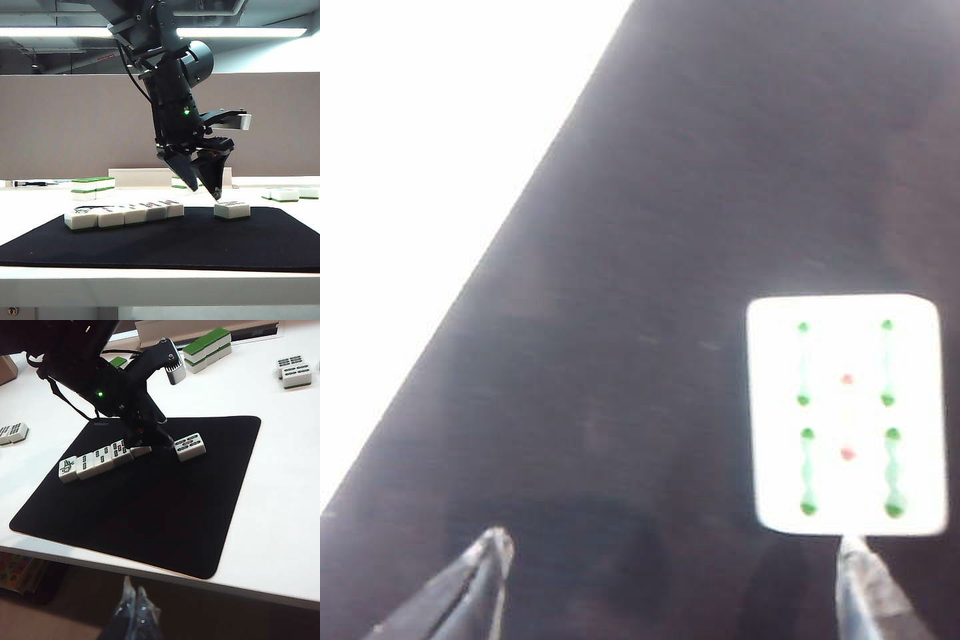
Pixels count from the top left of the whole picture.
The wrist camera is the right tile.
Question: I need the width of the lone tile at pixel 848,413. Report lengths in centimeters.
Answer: 3.7 cm

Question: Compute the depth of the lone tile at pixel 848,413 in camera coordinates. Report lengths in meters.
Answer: 0.116 m

